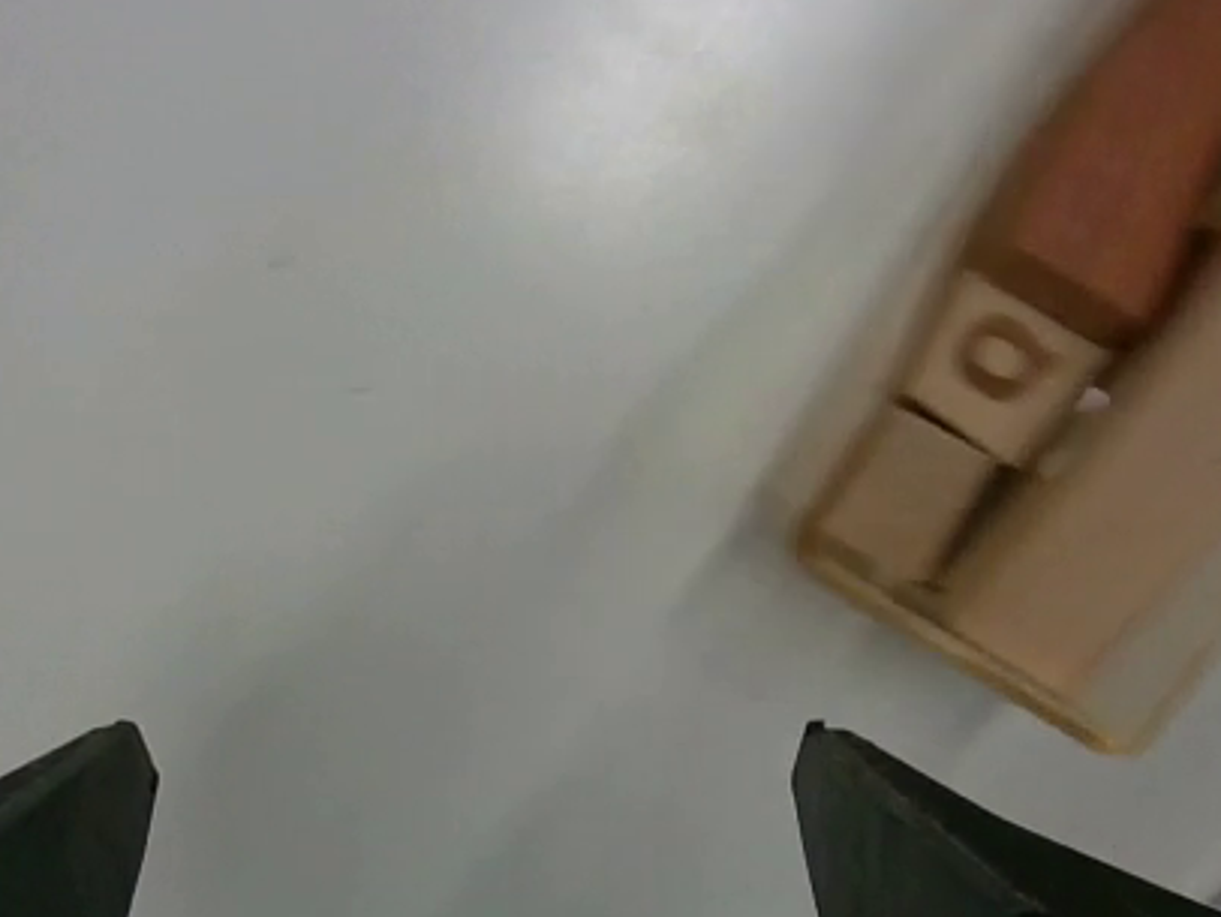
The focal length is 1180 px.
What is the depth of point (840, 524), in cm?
24.7
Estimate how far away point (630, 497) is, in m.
0.28
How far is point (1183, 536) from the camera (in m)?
0.22
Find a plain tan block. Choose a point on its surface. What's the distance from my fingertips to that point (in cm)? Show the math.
Where the fingertips would meet: pixel (466, 753), depth ≈ 14.9 cm
Plain tan block: pixel (999, 371), depth ≈ 22.8 cm
Ahead = object depth − fingertip depth = 22.8 − 14.9 = 7.9 cm
Right of the fingertips ≈ 10.0 cm
Down from the fingertips ≈ -6.4 cm
Total distance = √(ahead² + right² + down²) = √(7.9² + 10.0² + (-6.4)²) = 14.3 cm
